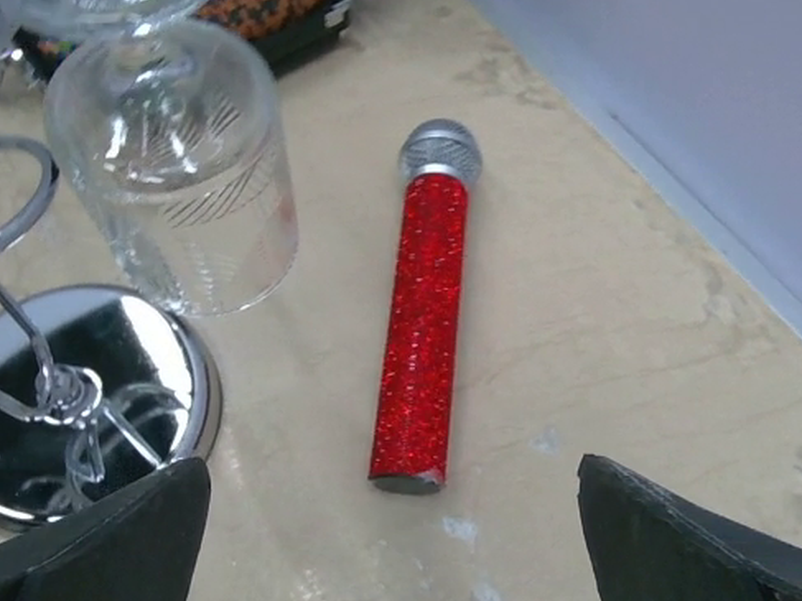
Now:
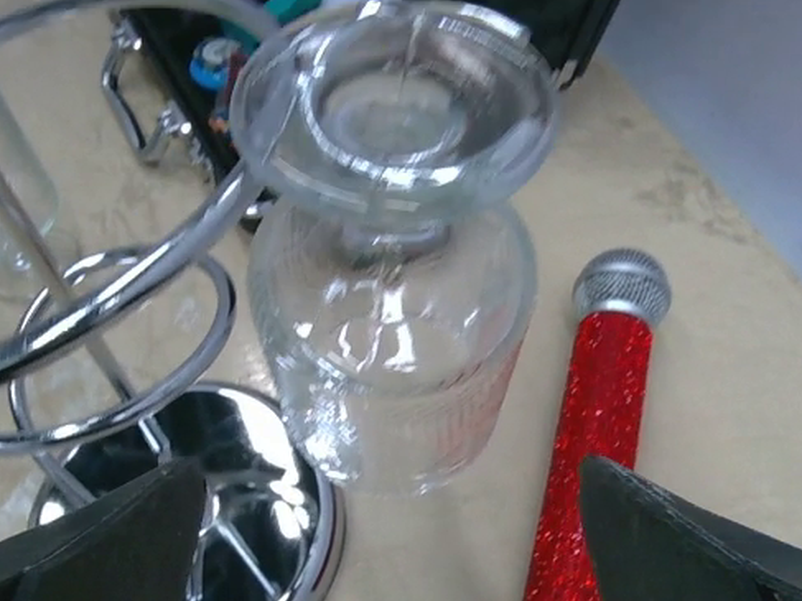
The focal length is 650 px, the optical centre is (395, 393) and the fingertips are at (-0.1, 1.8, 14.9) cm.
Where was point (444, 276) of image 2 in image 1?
[197, 91]
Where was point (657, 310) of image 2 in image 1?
[469, 168]
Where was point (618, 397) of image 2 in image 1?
[442, 248]
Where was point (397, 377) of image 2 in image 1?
[179, 179]
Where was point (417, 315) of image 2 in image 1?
[183, 128]
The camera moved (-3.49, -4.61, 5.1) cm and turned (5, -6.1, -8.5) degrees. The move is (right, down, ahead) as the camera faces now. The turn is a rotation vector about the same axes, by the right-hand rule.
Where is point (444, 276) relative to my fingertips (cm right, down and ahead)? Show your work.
Match in image 1: (197, 91)
Lens distortion: small
Without the rotation = (197, 91) rotated by (-5, 6.1, 8.5) degrees = (316, 144)
Shift in y = 144 - 276 = -132 px
Pixels from centre = 144 - 393 = -249 px
Depth = (focal length × move down - pixels from centre × move ahead) / shift = (650 × (-4.61) - (-249) × 5.1) / (-132) = (-2996.5 - (-1269.9)) / (-132) = -1726.6 / (-132) = 13.1 cm
Right of the camera = (x - centre x) × depth / focal length = (444 - 395) × 13.1 / 650 = 1.0 cm
Down from the camera = (y - centre y) × depth / focal length = (276 - 393) × 13.1 / 650 = -2.4 cm
From the fingertips = (right, down, depth) - fingertips = (1.0, -2.4, 13.1) - (-0.1, 1.8, 14.9) = (1.1, -4.2, -1.8) cm
Would the fingertips close on that exact spot? no
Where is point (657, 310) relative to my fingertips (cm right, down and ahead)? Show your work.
Match in image 1: (469, 168)
Lens distortion: small
Without the rotation = (469, 168) rotated by (-5, 6.1, 8.5) degrees = (566, 244)
Shift in x = 566 - 657 = -91 px
Pixels from centre = 566 - 395 = 171 px
Depth = (focal length × move right - pixels from centre × move ahead) / shift = (650 × (-3.49) - 171 × 5.1) / (-91) = (-2268.5 - 872.1) / (-91) = -3140.6 / (-91) = 34.5 cm
Right of the camera = (x - centre x) × depth / focal length = (657 - 395) × 34.5 / 650 = 13.9 cm
Down from the camera = (y - centre y) × depth / focal length = (310 - 393) × 34.5 / 650 = -4.4 cm
From the fingertips = (right, down, depth) - fingertips = (13.9, -4.4, 34.5) - (-0.1, 1.8, 14.9) = (14.0, -6.2, 19.6) cm
Would the fingertips close on that exact spot? no
